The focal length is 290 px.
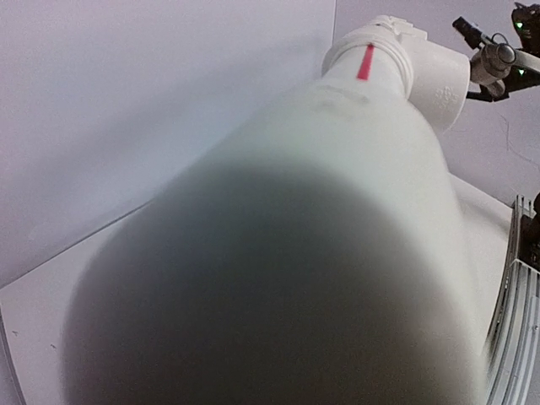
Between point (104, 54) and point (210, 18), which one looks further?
point (210, 18)

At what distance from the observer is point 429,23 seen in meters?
0.625

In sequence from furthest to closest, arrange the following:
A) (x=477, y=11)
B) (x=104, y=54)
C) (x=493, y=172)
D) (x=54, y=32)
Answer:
(x=493, y=172), (x=477, y=11), (x=104, y=54), (x=54, y=32)

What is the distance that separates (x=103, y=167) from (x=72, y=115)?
5.07 inches

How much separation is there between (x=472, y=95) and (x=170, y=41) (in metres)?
0.568

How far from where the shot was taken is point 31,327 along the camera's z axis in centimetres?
35.4

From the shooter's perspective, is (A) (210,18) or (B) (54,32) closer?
(B) (54,32)

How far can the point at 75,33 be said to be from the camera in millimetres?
352

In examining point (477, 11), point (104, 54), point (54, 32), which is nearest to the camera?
point (54, 32)

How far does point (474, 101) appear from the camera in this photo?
63.5 cm

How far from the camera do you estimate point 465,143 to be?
708 millimetres

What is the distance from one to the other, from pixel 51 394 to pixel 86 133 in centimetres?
44.9

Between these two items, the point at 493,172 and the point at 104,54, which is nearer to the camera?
the point at 104,54

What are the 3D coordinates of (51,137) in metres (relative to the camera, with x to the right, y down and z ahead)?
(-0.369, -0.106, 0.405)

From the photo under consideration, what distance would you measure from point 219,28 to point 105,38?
0.258m

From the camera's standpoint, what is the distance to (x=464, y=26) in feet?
1.131

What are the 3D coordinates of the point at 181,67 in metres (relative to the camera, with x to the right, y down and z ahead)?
(-0.166, -0.271, 0.540)

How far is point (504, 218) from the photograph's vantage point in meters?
0.591

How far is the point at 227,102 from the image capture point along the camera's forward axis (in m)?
0.679

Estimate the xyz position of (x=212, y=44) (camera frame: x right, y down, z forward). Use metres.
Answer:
(-0.109, -0.336, 0.563)

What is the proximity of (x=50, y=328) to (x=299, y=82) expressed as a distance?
0.898 metres

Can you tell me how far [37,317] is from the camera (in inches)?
14.65
